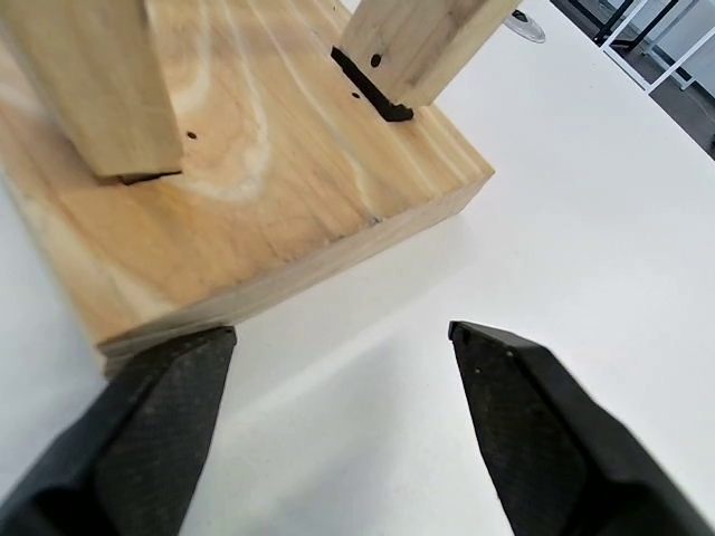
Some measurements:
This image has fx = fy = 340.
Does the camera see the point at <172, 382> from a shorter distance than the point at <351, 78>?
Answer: yes
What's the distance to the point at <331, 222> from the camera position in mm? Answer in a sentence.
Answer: The range from the camera to the point at <331, 222> is 105 millimetres.
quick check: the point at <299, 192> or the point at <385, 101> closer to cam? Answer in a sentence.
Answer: Comparing how far the point at <299, 192> and the point at <385, 101> are from the camera, the nearer is the point at <299, 192>.
